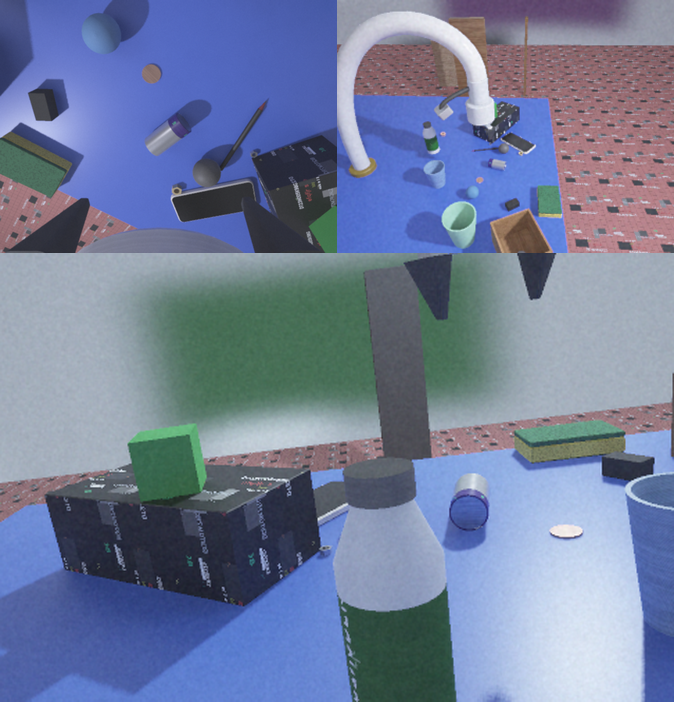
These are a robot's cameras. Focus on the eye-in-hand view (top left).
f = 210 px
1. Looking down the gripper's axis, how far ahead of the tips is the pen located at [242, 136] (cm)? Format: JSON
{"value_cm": 17.0}
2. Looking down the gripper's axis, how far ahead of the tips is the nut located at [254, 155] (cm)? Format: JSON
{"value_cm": 17.3}
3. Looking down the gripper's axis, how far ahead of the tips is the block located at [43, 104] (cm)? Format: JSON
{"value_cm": 16.7}
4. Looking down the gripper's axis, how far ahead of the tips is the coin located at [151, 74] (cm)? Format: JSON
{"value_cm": 18.0}
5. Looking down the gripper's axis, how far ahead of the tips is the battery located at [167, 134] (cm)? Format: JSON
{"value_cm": 14.9}
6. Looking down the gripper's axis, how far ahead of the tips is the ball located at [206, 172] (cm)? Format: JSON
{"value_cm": 14.0}
